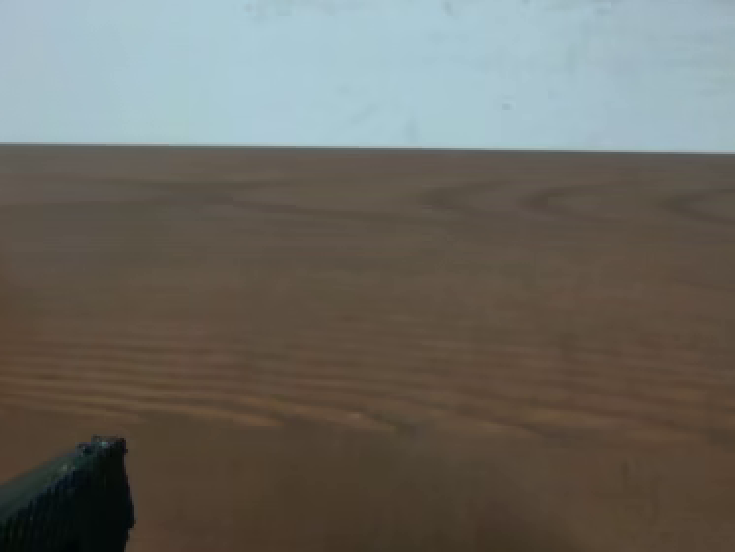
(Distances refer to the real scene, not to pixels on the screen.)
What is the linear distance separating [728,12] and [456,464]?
1.484ft

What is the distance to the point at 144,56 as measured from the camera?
62.2cm

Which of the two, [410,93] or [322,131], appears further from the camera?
[322,131]

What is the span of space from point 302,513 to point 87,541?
0.754 feet

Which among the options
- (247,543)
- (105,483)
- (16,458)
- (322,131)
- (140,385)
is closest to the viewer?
(105,483)

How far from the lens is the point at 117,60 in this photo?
63.0 cm

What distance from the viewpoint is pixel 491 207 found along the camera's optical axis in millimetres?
527

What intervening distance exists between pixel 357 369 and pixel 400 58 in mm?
325

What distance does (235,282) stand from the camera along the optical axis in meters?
0.466

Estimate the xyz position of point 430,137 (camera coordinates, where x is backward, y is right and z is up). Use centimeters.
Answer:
(-62.1, 6.3, 13.7)

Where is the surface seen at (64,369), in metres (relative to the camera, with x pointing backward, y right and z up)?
(-0.406, -0.182, -0.056)

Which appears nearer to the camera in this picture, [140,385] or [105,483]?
[105,483]

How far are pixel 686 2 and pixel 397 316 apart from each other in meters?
0.371

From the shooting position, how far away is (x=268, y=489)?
322 mm

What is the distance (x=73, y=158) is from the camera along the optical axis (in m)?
0.662

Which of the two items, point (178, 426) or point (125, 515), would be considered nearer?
point (125, 515)

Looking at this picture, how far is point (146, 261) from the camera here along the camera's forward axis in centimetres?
49.9

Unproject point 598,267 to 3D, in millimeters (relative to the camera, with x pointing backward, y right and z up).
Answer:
(-449, 167, 6)

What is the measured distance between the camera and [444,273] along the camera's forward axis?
0.456 metres

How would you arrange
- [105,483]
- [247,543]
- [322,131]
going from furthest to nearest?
[322,131]
[247,543]
[105,483]

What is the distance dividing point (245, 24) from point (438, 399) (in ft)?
1.332

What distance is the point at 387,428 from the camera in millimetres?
346

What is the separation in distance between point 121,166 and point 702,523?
1.872ft
